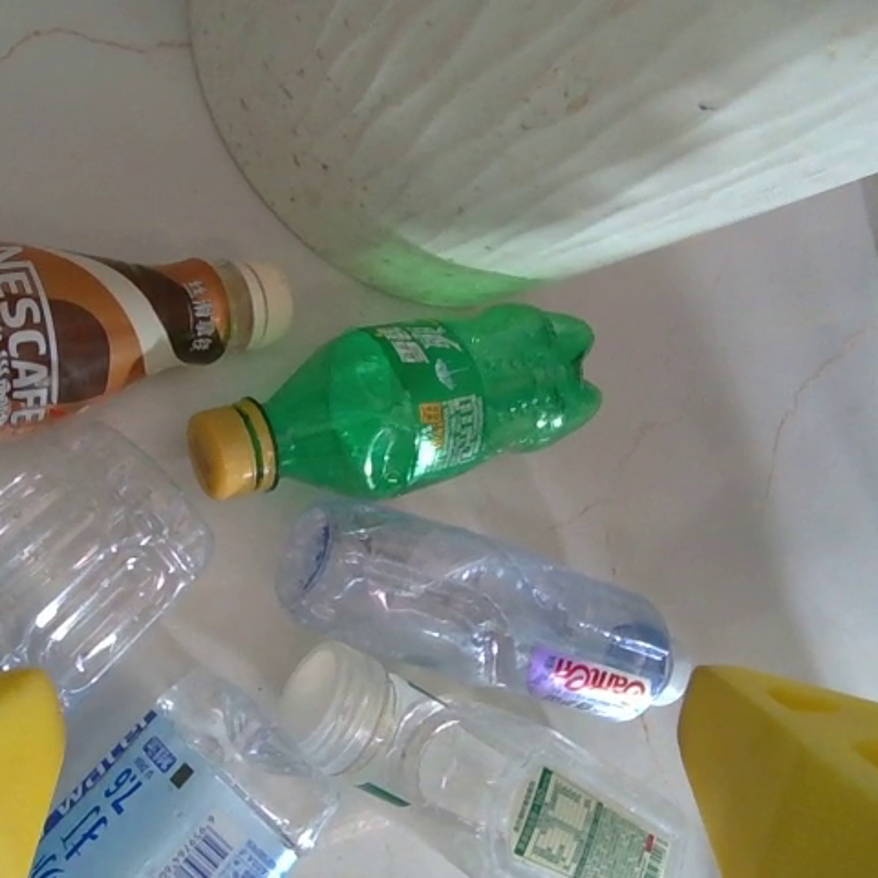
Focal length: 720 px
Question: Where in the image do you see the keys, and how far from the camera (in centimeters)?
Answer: not in frame

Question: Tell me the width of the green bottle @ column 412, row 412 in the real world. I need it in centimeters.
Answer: 5.7 centimeters

